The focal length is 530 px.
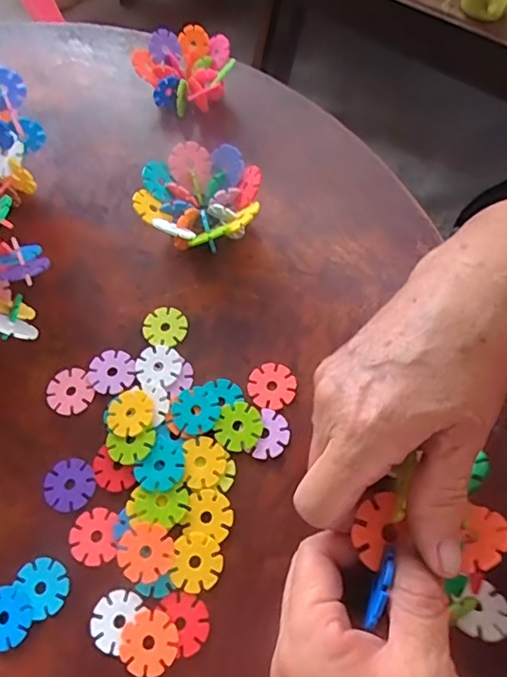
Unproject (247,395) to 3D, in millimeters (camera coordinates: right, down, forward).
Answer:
(-4, 38, 353)

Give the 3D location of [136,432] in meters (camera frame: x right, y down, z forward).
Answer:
(-0.075, 0.060, 0.336)

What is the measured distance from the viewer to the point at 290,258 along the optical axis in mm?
399

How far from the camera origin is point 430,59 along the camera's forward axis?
83.6 centimetres

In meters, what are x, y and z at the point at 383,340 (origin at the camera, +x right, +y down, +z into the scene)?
(0.053, 0.001, 0.216)

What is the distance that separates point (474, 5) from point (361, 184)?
1.878ft

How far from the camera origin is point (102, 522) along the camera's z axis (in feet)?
1.057

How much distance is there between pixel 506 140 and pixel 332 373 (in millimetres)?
1003

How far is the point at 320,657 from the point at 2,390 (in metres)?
0.272

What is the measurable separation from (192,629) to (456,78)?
33.97 inches

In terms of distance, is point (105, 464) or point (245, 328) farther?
point (245, 328)

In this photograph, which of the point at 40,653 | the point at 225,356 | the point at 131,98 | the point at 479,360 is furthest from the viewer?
the point at 131,98

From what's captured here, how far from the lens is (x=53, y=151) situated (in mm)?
453

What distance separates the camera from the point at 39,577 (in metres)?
0.310

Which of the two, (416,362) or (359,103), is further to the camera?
(359,103)

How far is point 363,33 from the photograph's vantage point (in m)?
0.876

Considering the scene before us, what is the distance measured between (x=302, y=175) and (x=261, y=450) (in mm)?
226

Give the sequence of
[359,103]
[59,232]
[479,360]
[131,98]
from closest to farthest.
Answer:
[479,360], [59,232], [131,98], [359,103]

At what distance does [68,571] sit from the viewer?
31.2cm

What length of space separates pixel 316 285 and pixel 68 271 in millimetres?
188

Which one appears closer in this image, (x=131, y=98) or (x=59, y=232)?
(x=59, y=232)

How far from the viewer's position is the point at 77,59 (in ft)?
1.636

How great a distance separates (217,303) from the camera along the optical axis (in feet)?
1.262
